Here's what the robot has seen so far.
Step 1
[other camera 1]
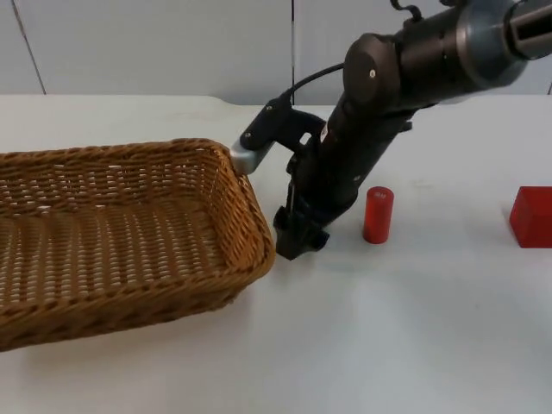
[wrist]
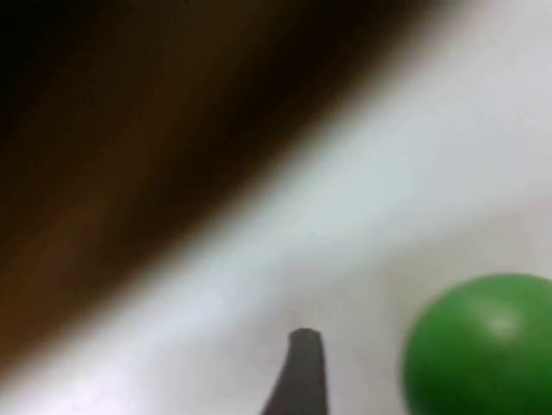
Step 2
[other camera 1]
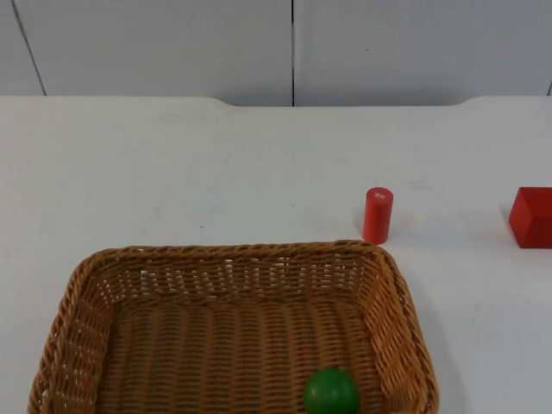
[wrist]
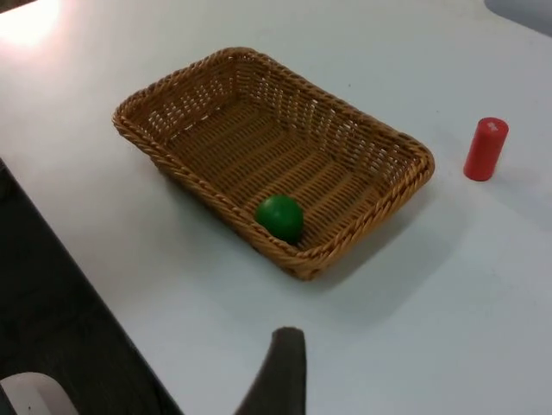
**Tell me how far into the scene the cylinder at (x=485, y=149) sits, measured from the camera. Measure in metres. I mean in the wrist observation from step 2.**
0.515m.

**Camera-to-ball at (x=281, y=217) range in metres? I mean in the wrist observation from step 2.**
0.453m.

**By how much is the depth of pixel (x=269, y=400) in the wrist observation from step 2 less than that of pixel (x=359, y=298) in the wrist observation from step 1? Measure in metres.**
0.044m.

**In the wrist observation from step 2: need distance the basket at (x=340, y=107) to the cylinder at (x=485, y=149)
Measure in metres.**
0.146m.

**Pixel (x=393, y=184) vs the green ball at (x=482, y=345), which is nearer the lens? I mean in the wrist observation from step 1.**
The green ball at (x=482, y=345).

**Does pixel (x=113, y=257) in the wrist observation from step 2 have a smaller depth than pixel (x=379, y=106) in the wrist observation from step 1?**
No.

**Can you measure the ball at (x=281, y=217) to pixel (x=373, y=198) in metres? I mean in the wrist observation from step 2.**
0.117m.

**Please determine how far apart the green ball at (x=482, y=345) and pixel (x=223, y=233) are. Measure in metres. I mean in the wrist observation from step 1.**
0.064m.

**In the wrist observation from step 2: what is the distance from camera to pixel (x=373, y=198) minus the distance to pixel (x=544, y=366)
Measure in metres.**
0.113m.

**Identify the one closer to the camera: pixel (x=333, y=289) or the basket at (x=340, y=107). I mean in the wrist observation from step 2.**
Pixel (x=333, y=289).

